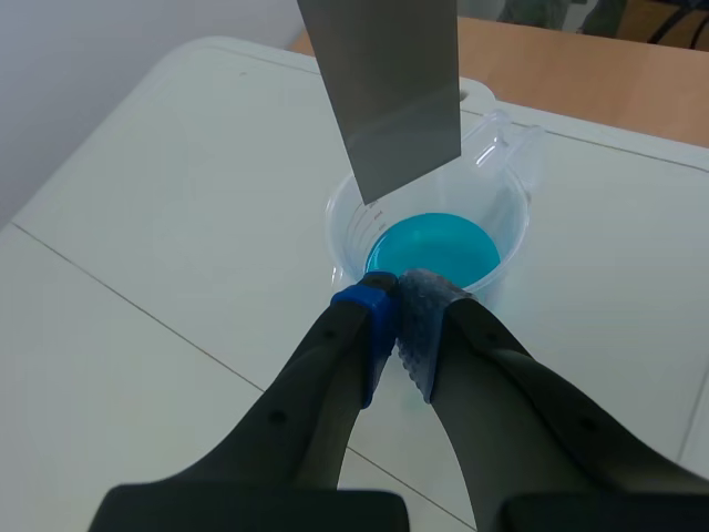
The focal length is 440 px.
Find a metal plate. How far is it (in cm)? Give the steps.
Position in the image: (388, 90)
Opposite edges: (330, 102), (457, 60)
Size in the image = √((457 - 330)² + (102 - 60)²) = 134 px
Actual size ≈ 4.4 cm
Depth = focal length · actual size / size in the image = 440 · 4.4 / 134 = 14.4 cm
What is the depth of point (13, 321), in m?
0.343
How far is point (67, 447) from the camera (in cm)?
28.4
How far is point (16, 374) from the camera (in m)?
0.320
